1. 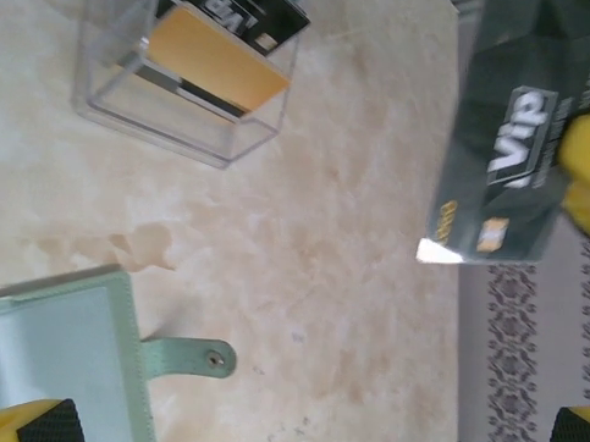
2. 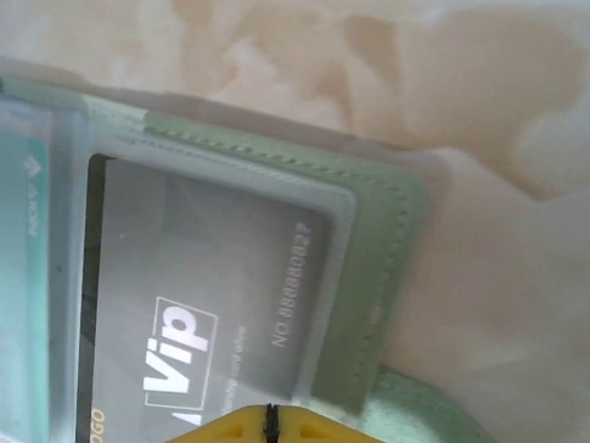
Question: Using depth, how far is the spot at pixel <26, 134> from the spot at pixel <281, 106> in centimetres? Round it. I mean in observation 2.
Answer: 6 cm

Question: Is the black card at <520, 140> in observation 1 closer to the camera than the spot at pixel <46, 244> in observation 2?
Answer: no

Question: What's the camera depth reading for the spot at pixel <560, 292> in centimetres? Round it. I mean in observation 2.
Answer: 9 cm

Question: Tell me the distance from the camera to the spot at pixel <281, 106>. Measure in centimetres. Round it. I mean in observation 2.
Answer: 9 cm

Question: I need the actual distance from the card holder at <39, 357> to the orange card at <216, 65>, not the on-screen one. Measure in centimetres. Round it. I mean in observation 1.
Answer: 17 cm

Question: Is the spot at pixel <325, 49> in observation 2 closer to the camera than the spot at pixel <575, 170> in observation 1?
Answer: yes

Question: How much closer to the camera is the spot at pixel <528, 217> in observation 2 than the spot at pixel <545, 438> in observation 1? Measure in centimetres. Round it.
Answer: 58 cm

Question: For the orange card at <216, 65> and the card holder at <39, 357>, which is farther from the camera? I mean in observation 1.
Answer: the orange card

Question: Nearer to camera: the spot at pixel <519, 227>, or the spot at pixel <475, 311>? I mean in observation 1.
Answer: the spot at pixel <519, 227>

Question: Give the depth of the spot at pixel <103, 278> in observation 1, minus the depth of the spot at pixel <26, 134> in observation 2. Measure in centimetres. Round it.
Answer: 14 cm

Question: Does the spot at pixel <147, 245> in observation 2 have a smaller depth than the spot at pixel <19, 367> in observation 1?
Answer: yes

